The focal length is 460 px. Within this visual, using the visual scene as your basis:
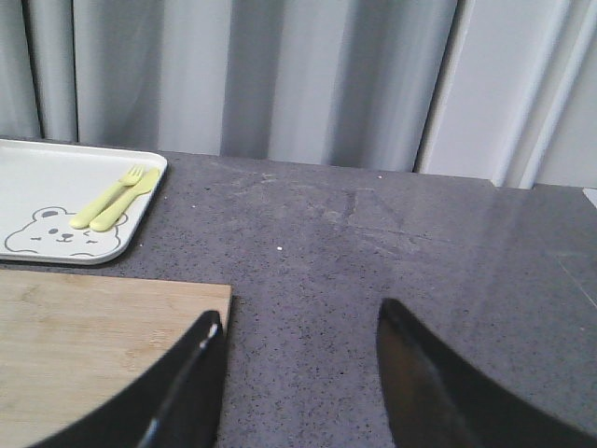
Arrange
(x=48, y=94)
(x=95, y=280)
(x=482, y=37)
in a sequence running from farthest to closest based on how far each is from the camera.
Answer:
1. (x=48, y=94)
2. (x=482, y=37)
3. (x=95, y=280)

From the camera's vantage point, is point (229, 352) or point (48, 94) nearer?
point (229, 352)

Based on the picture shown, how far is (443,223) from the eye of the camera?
0.624 m

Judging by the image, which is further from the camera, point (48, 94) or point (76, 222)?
point (48, 94)

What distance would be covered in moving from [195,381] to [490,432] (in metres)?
0.048

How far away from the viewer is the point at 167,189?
0.622 meters

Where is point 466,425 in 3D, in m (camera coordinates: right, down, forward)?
(0.024, 0.029, 0.064)

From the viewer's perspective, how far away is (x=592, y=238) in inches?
24.89

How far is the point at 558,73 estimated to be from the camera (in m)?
0.658

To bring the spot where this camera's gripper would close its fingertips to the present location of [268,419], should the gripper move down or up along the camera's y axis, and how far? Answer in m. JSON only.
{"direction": "down", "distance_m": 0.120}

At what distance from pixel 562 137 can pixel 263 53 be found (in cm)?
47.9

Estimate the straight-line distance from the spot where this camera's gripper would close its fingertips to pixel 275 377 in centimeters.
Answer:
27.8

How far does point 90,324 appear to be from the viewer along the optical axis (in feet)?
1.251

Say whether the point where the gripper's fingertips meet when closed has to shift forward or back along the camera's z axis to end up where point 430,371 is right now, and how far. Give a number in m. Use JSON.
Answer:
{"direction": "back", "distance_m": 0.036}

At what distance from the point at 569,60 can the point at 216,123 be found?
1.701 ft

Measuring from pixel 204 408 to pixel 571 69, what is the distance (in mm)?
731

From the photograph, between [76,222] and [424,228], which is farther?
[424,228]

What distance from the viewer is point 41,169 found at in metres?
0.624

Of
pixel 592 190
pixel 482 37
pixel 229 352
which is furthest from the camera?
pixel 592 190

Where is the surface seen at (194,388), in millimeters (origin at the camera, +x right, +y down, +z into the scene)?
(-17, 30, 79)

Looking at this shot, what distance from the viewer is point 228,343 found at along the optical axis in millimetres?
97

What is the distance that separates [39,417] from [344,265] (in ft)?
1.041

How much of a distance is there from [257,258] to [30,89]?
46.0cm

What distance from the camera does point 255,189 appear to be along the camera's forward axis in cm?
65.0

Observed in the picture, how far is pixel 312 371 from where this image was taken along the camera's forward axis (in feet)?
1.262

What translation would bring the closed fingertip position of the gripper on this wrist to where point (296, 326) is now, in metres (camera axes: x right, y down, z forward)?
(-0.002, 0.073, 0.311)

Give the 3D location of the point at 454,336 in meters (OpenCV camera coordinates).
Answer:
(0.151, 0.117, 0.439)
